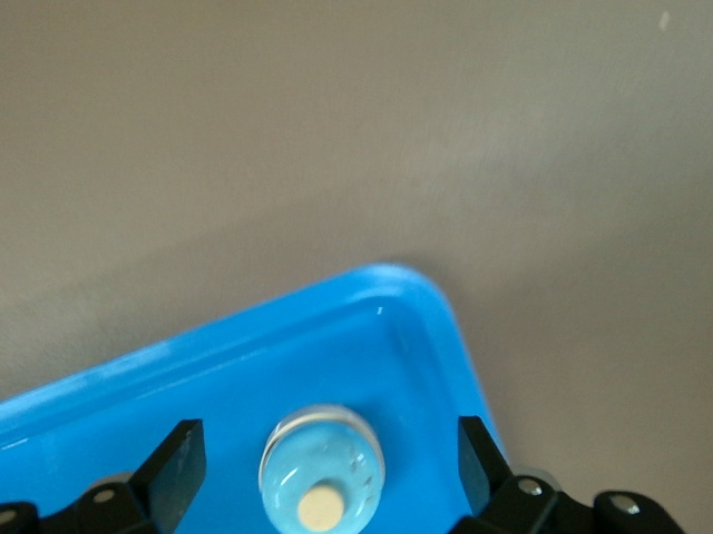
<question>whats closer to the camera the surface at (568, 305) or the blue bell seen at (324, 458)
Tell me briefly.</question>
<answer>the blue bell seen at (324, 458)</answer>
